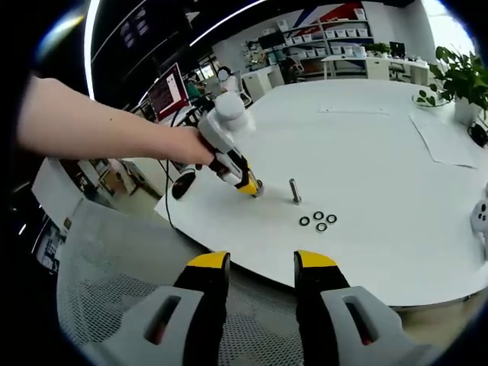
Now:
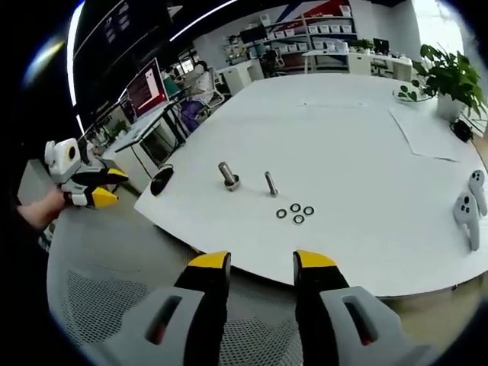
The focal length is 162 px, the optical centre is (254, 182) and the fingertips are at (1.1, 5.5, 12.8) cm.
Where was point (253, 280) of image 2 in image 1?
[264, 283]
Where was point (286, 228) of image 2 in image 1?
[309, 236]
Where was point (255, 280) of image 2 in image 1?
[266, 284]
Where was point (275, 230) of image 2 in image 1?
[297, 238]
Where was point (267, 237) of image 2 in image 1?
[288, 244]
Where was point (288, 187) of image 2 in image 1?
[312, 195]
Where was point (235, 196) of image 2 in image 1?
[257, 202]
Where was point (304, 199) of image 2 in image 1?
[327, 206]
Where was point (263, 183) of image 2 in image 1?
[287, 190]
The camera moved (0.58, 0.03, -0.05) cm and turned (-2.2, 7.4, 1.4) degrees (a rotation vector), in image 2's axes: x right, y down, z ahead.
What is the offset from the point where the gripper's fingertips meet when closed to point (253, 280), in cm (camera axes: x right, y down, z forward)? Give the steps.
In image 1: (264, 283)
Lens distortion: too large to triangulate
Depth by eye ≈ 22.0 cm
Right of the camera ≈ -0.2 cm
Down from the camera ≈ 15.4 cm
From the fingertips = (right, down, depth) - fingertips = (-0.2, 15.4, 22.0) - (1.1, 5.5, 12.8) = (-1.3, 9.9, 9.2) cm
Between the fingers? no
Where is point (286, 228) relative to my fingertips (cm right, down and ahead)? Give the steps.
In image 1: (309, 236)
Lens distortion: small
With the camera's turn undone = (309, 236) rotated by (2.2, -7.4, -1.4) degrees = (287, 226)
Shift in y = 226 - 228 = -2 px, too small to triangulate
Depth by eye ≈ 26.1 cm
Right of the camera ≈ 5.4 cm
Down from the camera ≈ 7.8 cm
From the fingertips = (right, down, depth) - fingertips = (5.4, 7.8, 26.1) - (1.1, 5.5, 12.8) = (4.3, 2.3, 13.3) cm
Between the fingers? no
